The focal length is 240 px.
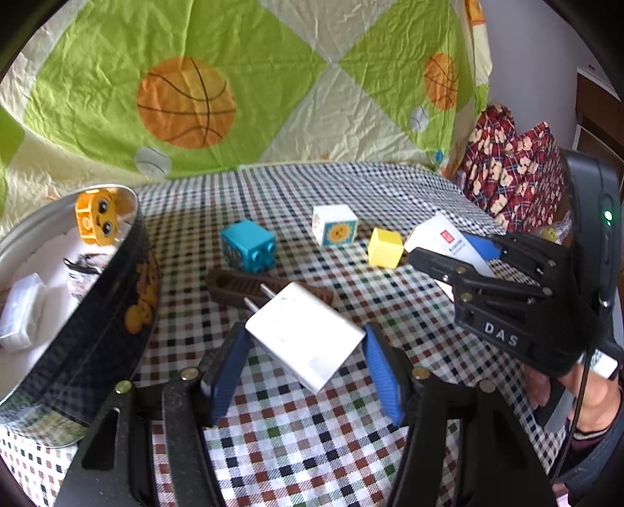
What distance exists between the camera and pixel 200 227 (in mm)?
250

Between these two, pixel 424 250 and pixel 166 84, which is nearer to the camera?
pixel 424 250

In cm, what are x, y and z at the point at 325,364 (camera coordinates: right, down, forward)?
(0.9, 4.2, 9.7)

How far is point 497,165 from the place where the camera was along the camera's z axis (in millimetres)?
527

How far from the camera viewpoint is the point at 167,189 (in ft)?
1.030

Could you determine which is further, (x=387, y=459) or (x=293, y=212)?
(x=293, y=212)

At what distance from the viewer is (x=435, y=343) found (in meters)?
0.165

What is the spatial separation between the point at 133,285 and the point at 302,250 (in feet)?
0.523

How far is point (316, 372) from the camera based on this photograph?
0.311 feet

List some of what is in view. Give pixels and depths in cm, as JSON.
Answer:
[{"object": "tin", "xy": [128, 281], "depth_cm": 11.8}, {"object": "charger", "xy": [304, 337], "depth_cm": 10.5}, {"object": "tablecloth", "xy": [390, 312], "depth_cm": 18.8}]

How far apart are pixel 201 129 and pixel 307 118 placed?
0.185 m

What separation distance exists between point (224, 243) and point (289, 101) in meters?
0.290

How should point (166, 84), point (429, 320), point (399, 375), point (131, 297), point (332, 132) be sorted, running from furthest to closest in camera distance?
point (332, 132)
point (166, 84)
point (429, 320)
point (131, 297)
point (399, 375)

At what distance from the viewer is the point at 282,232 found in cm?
25.9

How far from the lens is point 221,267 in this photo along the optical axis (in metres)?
0.206

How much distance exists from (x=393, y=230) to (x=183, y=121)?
344 mm

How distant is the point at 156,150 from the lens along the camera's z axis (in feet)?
0.965

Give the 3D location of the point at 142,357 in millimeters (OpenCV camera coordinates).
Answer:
(-112, 63, 128)
